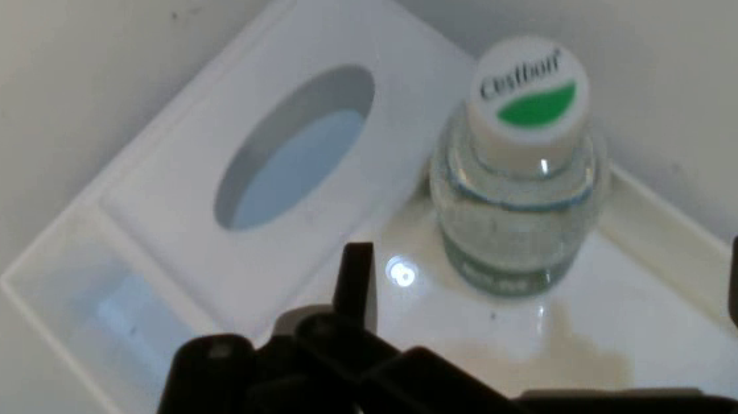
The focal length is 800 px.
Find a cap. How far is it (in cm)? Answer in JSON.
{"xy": [530, 90], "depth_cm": 20.9}
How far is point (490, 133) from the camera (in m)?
0.210
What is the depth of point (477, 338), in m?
0.372
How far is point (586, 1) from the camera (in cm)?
43.4
